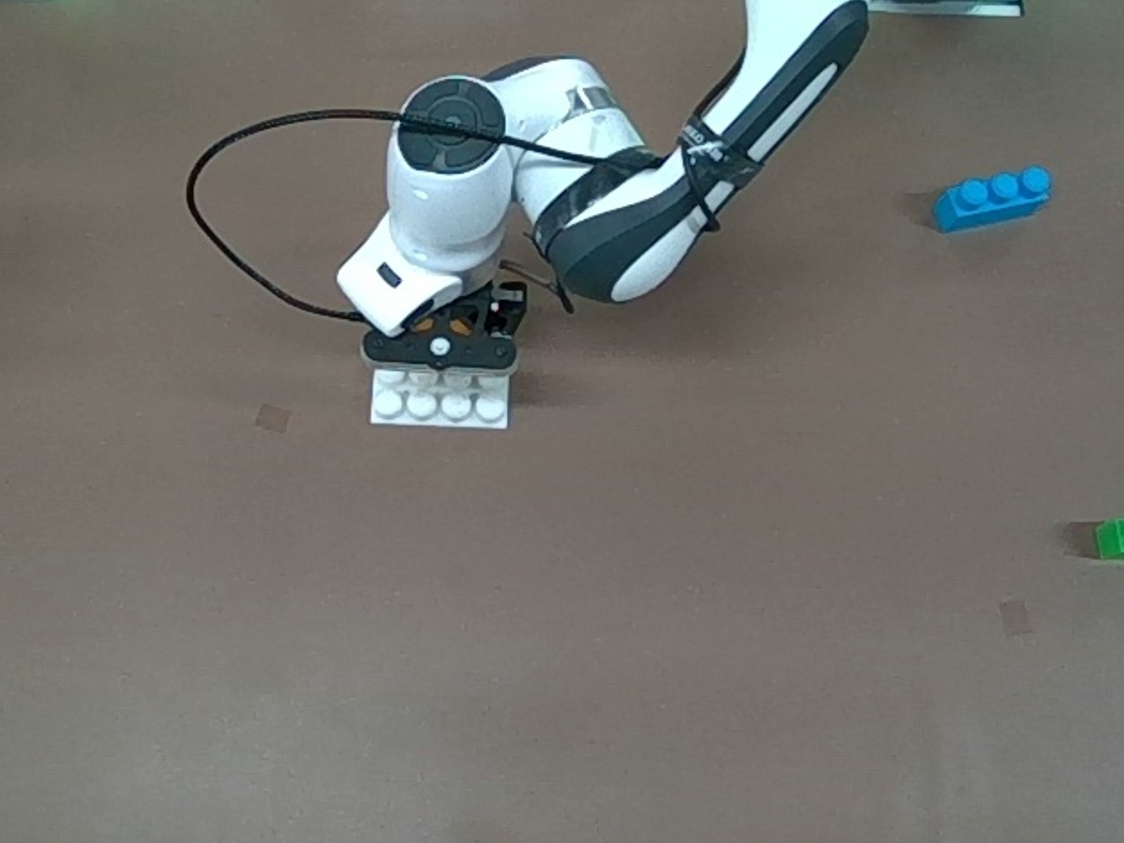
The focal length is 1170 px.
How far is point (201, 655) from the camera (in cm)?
104.0
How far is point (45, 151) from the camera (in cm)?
120.4
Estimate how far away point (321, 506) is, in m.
1.08
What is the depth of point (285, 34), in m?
1.25
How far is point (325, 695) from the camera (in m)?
1.03
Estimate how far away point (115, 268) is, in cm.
116.4
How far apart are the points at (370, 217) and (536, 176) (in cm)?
41.3
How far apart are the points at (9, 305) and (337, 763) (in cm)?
54.4
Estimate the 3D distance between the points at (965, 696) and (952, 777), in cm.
7.0
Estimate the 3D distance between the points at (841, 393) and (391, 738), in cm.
52.9
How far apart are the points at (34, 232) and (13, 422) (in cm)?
20.1
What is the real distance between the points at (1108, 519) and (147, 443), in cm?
89.7
